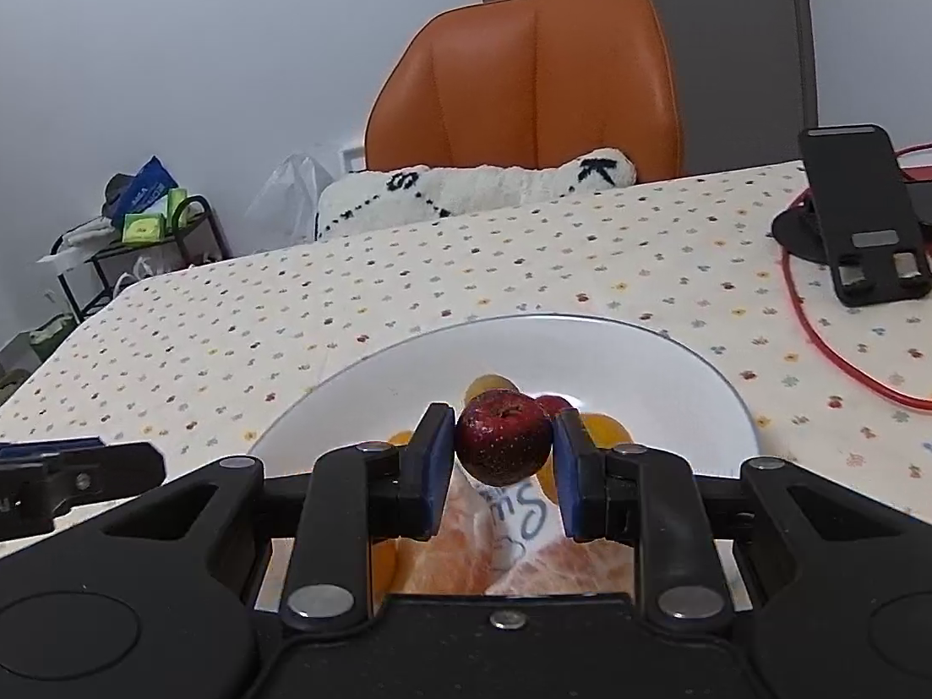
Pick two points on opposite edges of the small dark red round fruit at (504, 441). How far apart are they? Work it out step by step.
Physical size ≈ 2.1 cm
Edges: (504, 390), (504, 485)
Size in pixels = 485 - 390 = 95 px
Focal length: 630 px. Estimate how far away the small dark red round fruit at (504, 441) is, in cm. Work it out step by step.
Depth = focal length · physical size / size in pixels = 630 · 2.1 / 95 = 13.9 cm
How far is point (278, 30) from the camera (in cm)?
165.2
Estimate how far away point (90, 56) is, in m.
1.68
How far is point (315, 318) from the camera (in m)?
0.44
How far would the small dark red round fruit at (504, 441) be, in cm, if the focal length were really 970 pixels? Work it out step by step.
Depth = focal length · physical size / size in pixels = 970 · 2.1 / 95 = 21.4 cm
